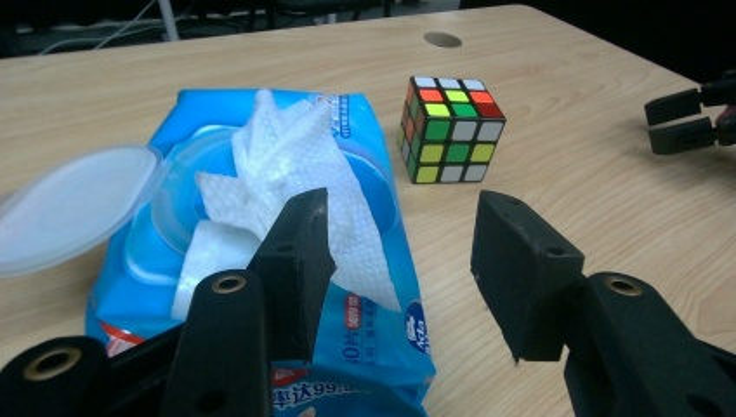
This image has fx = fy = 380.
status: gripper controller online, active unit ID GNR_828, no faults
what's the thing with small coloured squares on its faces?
a scrambled puzzle cube
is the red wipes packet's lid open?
The lid is open, but the packet is mainly blue, not red.
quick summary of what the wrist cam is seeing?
A black gripper is over a wooden table with an open blue pack of wipes, a puzzle cube and part of another black gripper at the right edge.
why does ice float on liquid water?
Ice is less dense than liquid water because water expands as it freezes.
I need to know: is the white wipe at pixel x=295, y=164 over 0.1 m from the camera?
Yep
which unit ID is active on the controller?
The active unit ID is GNR_828.
